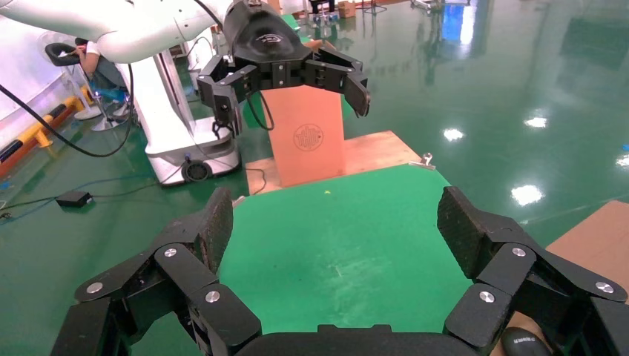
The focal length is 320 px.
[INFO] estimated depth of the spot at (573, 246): 19 in
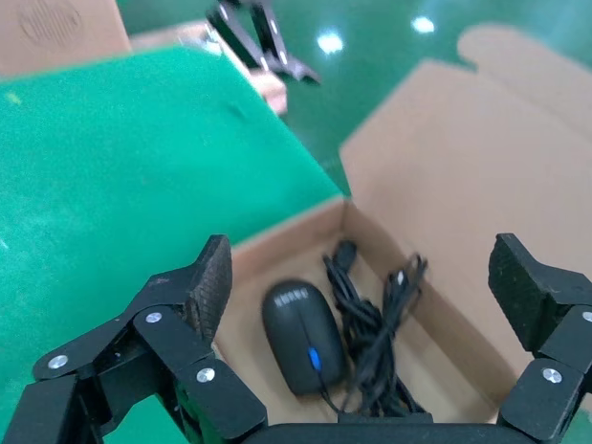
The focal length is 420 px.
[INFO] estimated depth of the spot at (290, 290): 15 in
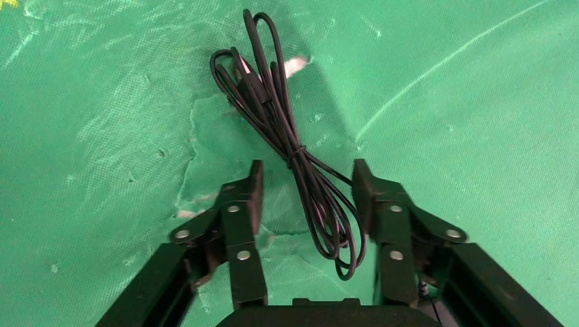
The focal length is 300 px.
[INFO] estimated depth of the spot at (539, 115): 8 in
